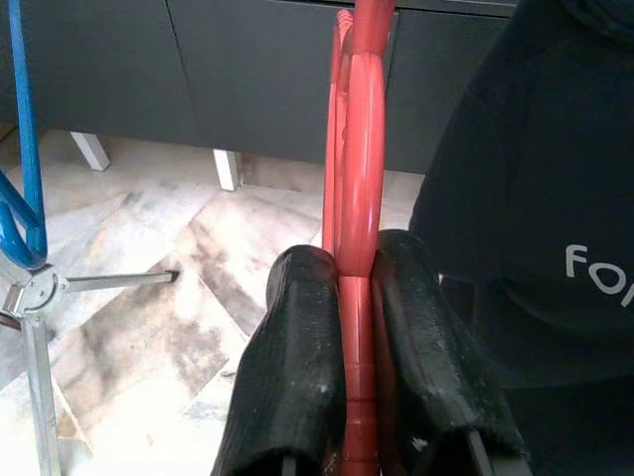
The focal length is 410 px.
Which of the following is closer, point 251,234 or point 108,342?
point 108,342

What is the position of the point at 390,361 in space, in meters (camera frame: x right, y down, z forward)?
(0.011, 0.019, 0.063)

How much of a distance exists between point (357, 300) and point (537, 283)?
324 mm

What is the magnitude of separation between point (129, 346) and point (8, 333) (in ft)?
0.861

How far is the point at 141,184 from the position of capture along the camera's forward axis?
1090 millimetres

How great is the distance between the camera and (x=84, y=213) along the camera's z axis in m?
1.031

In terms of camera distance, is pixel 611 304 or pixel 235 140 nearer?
pixel 611 304

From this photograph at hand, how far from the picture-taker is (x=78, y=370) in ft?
2.626

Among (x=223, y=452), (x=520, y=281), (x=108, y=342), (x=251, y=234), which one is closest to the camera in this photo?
(x=223, y=452)

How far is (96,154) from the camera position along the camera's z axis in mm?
1078

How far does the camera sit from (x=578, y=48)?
0.761 ft

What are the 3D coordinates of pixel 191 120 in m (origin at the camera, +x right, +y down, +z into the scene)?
(-0.268, -0.242, 0.824)

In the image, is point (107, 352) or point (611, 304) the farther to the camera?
point (107, 352)

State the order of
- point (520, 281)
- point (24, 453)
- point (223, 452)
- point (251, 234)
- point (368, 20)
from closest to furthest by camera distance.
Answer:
1. point (223, 452)
2. point (368, 20)
3. point (520, 281)
4. point (24, 453)
5. point (251, 234)

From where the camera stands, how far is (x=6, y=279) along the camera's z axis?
53.0 centimetres

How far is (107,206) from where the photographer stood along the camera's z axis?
1.045 metres

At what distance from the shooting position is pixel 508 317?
0.406 meters

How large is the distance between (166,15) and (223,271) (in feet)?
1.725

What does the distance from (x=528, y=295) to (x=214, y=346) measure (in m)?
0.645

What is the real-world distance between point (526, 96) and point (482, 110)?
0.039 metres

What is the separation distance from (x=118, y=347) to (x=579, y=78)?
884 millimetres

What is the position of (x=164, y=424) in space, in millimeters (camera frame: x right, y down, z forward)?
(-291, 344, 740)

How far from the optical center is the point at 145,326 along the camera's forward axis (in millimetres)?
855
